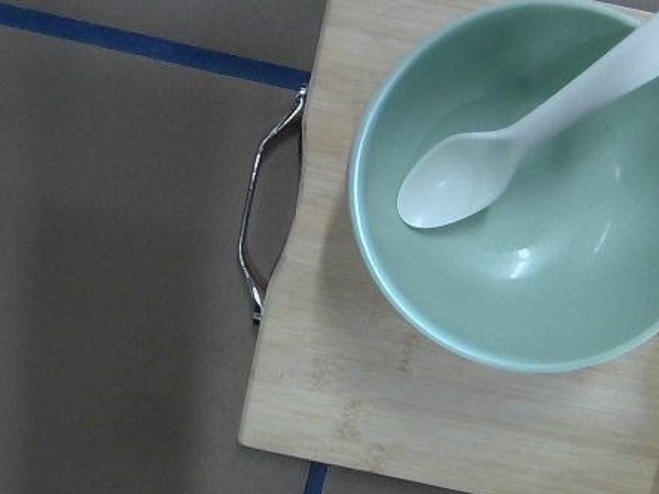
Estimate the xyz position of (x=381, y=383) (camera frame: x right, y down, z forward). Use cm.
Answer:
(2.5, 6.5, 33.3)

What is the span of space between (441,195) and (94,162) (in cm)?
16.8

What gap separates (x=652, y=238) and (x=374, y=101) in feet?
0.402

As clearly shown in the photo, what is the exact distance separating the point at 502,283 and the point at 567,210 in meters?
0.042

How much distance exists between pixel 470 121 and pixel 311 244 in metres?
0.091

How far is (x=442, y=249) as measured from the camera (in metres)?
0.302

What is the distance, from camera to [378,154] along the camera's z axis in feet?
0.897

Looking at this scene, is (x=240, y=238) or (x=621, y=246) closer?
(x=621, y=246)

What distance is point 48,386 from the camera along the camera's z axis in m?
0.343

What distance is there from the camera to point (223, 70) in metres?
0.328

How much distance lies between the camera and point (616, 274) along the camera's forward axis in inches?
11.10

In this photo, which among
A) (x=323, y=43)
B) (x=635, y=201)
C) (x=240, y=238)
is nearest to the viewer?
(x=635, y=201)

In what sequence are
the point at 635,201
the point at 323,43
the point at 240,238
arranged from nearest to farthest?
1. the point at 635,201
2. the point at 323,43
3. the point at 240,238

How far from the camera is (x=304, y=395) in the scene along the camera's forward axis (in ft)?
1.090

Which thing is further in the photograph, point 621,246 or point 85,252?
point 85,252

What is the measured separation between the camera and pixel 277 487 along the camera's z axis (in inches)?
13.87

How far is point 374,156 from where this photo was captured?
0.884 feet

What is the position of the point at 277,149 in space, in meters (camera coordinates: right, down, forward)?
(-0.025, -0.048, 0.333)

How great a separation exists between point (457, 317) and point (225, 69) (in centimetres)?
16.0

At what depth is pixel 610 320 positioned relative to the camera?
10.61 inches

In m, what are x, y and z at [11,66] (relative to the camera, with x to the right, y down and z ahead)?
(-0.154, -0.088, 0.324)

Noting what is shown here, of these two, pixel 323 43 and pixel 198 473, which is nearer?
pixel 323 43
